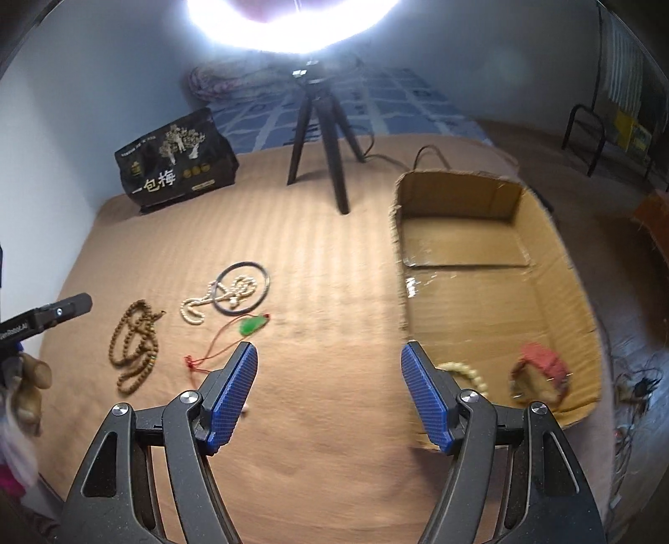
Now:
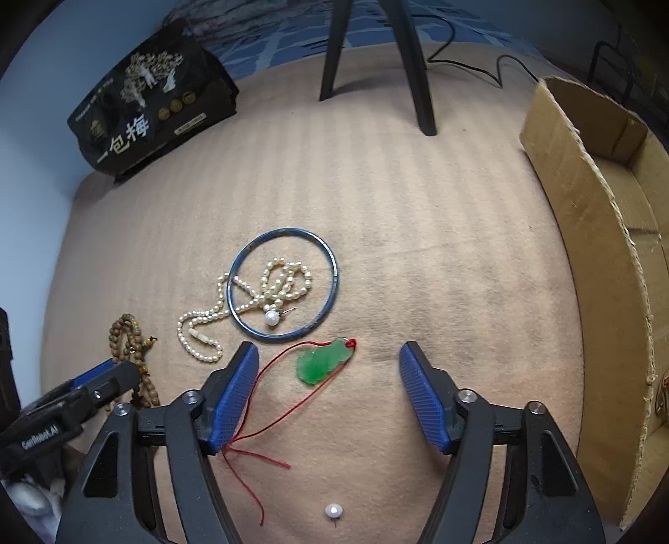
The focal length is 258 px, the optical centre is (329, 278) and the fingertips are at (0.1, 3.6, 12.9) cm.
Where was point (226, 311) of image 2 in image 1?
[211, 299]
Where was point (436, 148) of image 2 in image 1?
[341, 223]
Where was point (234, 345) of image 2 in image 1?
[211, 316]
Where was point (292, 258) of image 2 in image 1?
[249, 276]
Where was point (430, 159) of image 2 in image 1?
[334, 229]
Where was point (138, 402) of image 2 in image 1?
[142, 349]
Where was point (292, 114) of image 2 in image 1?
[267, 193]
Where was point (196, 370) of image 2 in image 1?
[188, 328]
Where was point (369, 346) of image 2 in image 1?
[275, 318]
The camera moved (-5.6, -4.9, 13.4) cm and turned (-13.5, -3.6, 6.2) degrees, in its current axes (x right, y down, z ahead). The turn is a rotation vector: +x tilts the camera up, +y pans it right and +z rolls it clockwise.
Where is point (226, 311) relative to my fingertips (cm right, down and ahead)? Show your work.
Match in image 1: (211, 299)
Lens distortion: small
Corrected for the turn = (211, 299) rotated by (13.5, 3.6, -6.2) degrees = (229, 250)
Shift in y = 250 - 311 = -61 px
Pixels from centre = 250 - 278 = -28 px
Depth = (focal length * move down - pixels from centre * move ahead) / shift = (258 * (-4.9) - (-28) * 13.4) / (-61) = (-1264.2 - (-375.2)) / (-61) = -889 / (-61) = 14.6 cm
Right of the camera ≈ -6.1 cm
Down from the camera ≈ 2.0 cm
Offset = (right, down, depth) - fingertips = (-6.1, 2.0, 14.6) - (0.1, 3.6, 12.9) = (-6.2, -1.6, 1.7) cm
Between the fingers? no
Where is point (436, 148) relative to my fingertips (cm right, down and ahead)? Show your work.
Match in image 1: (341, 223)
Lens distortion: too large to triangulate
Depth by eye ≈ 15.9 cm
Right of the camera ≈ 7.8 cm
Down from the camera ≈ -9.4 cm
Offset = (right, down, depth) - fingertips = (7.8, -9.4, 15.9) - (0.1, 3.6, 12.9) = (7.7, -13.0, 3.0) cm
Between the fingers? no
